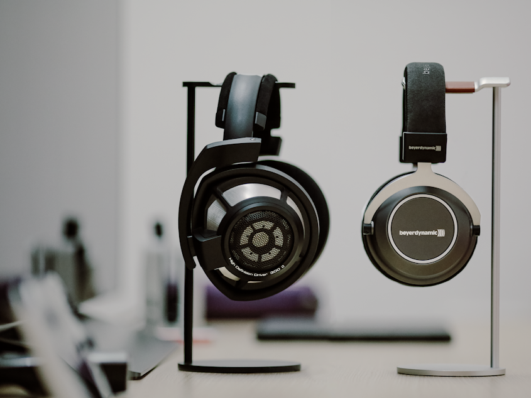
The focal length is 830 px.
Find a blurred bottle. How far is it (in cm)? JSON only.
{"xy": [160, 282], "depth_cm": 112.4}
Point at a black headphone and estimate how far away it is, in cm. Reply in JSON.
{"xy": [250, 199], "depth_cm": 79.2}
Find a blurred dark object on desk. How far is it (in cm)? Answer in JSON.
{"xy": [347, 331], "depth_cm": 105.2}
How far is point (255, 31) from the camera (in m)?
1.33
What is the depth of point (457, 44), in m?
1.29
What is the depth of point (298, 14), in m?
1.33
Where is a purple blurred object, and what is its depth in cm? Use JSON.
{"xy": [261, 306], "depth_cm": 120.6}
